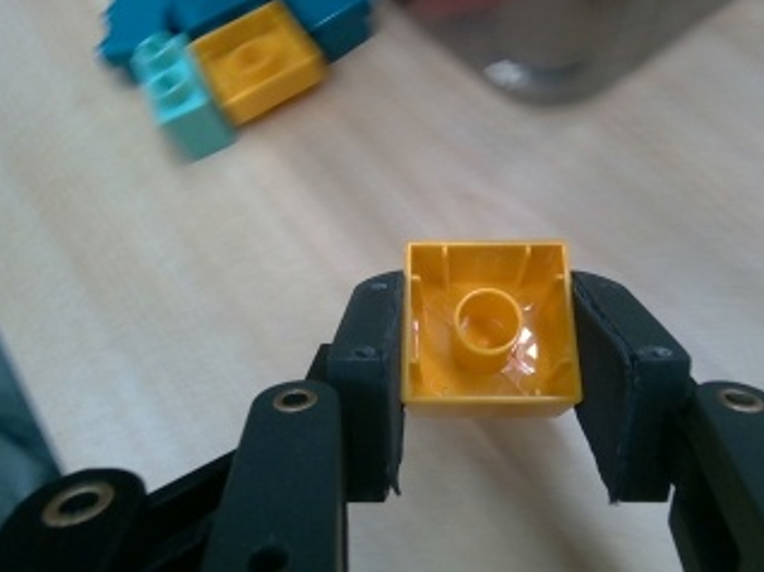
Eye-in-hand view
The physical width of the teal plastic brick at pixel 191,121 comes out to 17 mm.
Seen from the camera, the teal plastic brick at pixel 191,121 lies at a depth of 154 mm.
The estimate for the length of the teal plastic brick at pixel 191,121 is 38 mm.
